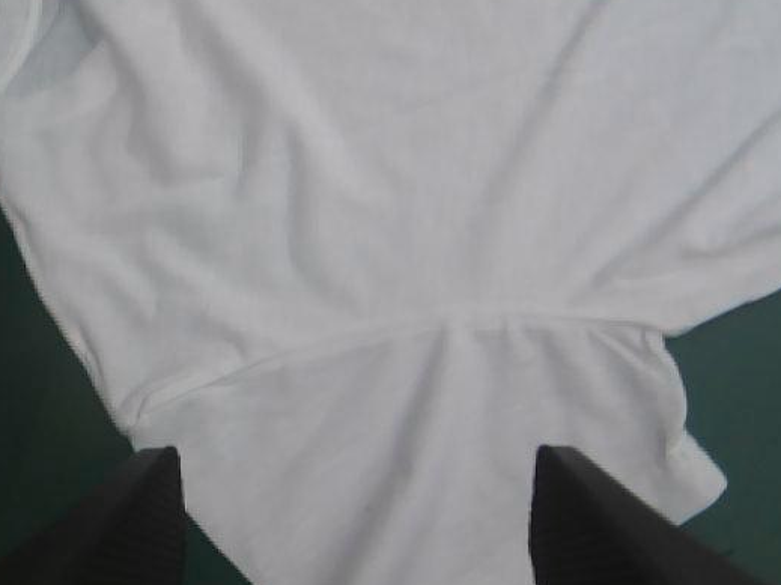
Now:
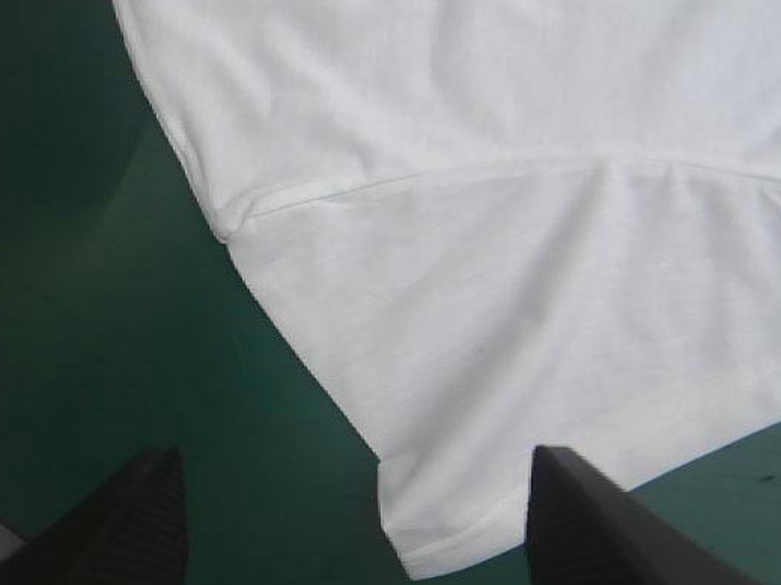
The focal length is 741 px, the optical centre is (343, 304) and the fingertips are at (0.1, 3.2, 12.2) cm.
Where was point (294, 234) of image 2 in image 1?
[187, 421]
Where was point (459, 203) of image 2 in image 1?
[328, 374]
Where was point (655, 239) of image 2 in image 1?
[506, 385]
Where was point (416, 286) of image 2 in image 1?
[302, 454]
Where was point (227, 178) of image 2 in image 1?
[123, 377]
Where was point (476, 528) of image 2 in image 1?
out of view
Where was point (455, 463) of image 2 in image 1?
out of view
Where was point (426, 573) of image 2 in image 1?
out of view
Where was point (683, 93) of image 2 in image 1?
[507, 252]
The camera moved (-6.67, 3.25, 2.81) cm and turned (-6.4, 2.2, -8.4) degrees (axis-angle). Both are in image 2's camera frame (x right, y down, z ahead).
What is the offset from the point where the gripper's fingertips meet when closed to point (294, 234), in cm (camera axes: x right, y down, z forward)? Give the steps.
Match in image 1: (187, 421)
Lens distortion: small
Corrected for the turn = (187, 421) rotated by (6.4, -2.2, 8.4) degrees = (149, 312)
Parallax in x = 149 − 294 = -145 px
Pixels from centre = 149 − 343 = -194 px
Depth = (focal length × move right − pixels from centre × move ahead) / parallax = (741 × (-6.67) − (-194) × 2.81) / (-145) = (-4942.47 − (-545.14)) / (-145) = -4397.33 / (-145) = 30.3 cm
Right of the camera = (x − centre x) × depth / focal length = (294 − 343) × 30.3 / 741 = -2.0 cm
Down from the camera = (y − centre y) × depth / focal length = (234 − 304) × 30.3 / 741 = -2.9 cm
Offset = (right, down, depth) − fingertips = (-2.0, -2.9, 30.3) − (0.1, 3.2, 12.2) = (-2.1, -6.1, 18.1) cm
Between the fingers? no
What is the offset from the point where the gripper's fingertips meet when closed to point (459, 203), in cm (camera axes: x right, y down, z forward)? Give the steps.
Match in image 1: (328, 374)
Lens distortion: small
Corrected for the turn = (328, 374) rotated by (6.4, -2.2, 8.4) degrees = (296, 286)
Parallax in x = 296 − 459 = -163 px
Pixels from centre = 296 − 343 = -47 px
Depth = (focal length × move right − pixels from centre × move ahead) / parallax = (741 × (-6.67) − (-47) × 2.81) / (-163) = (-4942.47 − (-132.07)) / (-163) = -4810.4 / (-163) = 29.5 cm
Right of the camera = (x − centre x) × depth / focal length = (459 − 343) × 29.5 / 741 = 4.6 cm
Down from the camera = (y − centre y) × depth / focal length = (203 − 304) × 29.5 / 741 = -4.0 cm
Offset = (right, down, depth) − fingertips = (4.6, -4.0, 29.5) − (0.1, 3.2, 12.2) = (4.5, -7.2, 17.3) cm
Between the fingers? no
